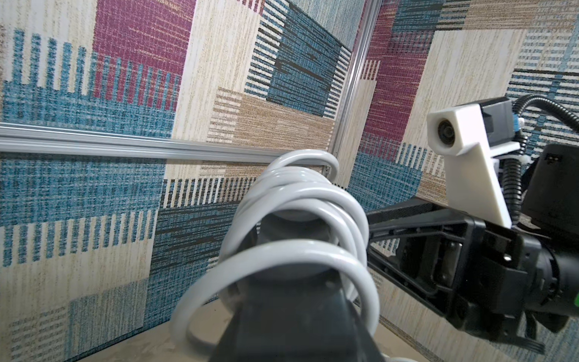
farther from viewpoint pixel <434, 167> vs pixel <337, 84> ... pixel <337, 84>
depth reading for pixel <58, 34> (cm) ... 31.4
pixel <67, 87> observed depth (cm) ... 34.2
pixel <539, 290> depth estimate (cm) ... 16.4
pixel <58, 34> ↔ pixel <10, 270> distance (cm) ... 31.0
